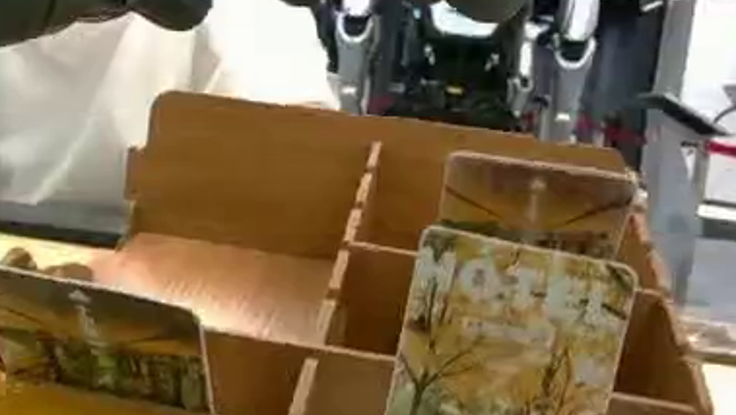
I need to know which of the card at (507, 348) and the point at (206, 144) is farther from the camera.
point at (206, 144)
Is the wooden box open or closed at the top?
The wooden box is open at the top.
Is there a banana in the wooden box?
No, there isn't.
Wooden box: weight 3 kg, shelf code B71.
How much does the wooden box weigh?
The wooden box weighs 3 kg.
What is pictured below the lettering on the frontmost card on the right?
Trees with thin, dark branches.
